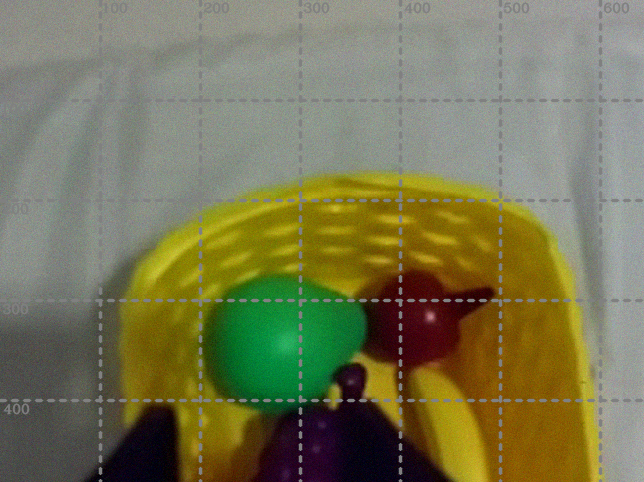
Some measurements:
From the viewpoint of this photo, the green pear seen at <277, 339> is 336 mm away.
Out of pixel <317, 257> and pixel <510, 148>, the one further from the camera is pixel <510, 148>.
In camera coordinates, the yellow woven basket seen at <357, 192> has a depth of 321 mm.
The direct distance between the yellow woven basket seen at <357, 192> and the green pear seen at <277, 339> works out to 81 mm.
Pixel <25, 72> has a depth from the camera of 465 mm.
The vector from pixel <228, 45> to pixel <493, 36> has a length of 186 mm.
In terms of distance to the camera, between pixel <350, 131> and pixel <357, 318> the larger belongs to pixel <350, 131>.
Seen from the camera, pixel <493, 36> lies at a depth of 464 mm.
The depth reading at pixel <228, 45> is 464 mm.
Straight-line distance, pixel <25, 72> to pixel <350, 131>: 241 mm.
